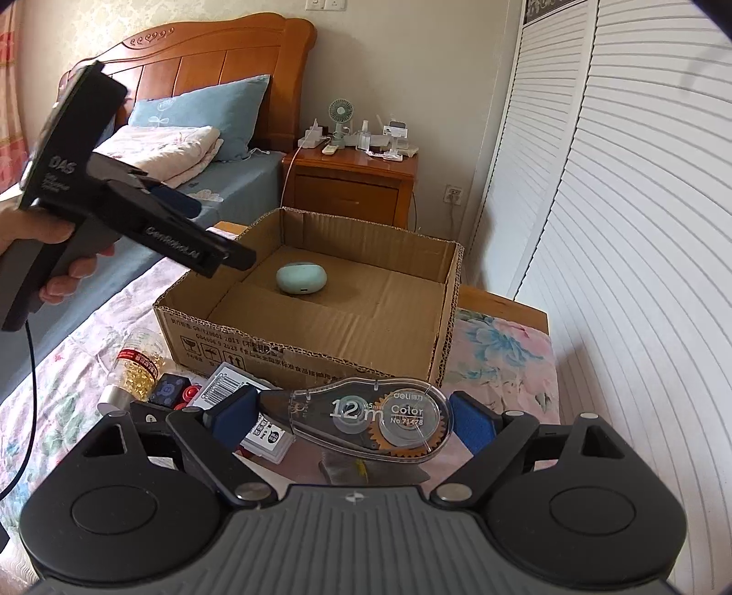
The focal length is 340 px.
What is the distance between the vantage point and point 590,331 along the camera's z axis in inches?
17.32

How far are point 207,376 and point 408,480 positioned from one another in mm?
206

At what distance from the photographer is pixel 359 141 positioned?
123.8cm

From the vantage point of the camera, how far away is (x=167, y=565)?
1.34 inches

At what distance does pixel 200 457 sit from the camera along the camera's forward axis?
65 mm

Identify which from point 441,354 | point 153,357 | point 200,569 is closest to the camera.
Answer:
point 200,569

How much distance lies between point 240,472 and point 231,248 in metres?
0.18

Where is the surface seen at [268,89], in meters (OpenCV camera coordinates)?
(-0.342, -0.897, 1.122)

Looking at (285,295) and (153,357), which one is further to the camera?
(285,295)

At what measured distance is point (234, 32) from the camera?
3.340ft

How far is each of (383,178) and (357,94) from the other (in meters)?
0.51

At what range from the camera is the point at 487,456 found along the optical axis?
0.223 ft

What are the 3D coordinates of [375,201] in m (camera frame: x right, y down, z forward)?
(0.074, -0.396, 1.158)

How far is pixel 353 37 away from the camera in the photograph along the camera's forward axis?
108.1 cm

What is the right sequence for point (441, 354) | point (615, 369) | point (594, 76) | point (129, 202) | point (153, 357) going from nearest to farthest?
point (129, 202)
point (441, 354)
point (153, 357)
point (615, 369)
point (594, 76)

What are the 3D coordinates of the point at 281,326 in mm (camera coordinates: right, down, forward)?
(-75, 13, 347)

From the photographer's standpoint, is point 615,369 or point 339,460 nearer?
point 339,460

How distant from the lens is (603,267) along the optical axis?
1.385 ft

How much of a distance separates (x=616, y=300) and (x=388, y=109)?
1259 millimetres

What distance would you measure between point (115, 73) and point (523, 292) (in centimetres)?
211.7

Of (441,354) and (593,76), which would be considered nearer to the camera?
(441,354)

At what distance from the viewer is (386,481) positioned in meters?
0.22

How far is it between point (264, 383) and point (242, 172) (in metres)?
0.98
